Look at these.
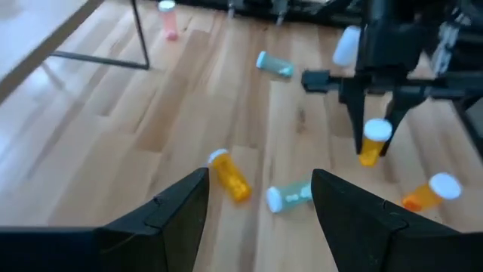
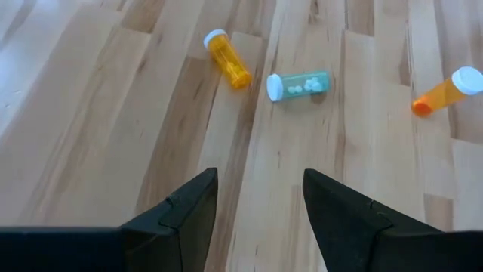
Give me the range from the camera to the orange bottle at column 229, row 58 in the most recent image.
approx. 26.0 centimetres

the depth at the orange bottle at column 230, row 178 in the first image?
approx. 29.1 centimetres

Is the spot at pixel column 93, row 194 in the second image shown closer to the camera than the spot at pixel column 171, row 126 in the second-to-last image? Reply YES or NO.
YES

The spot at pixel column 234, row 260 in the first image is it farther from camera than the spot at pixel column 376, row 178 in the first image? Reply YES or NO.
NO

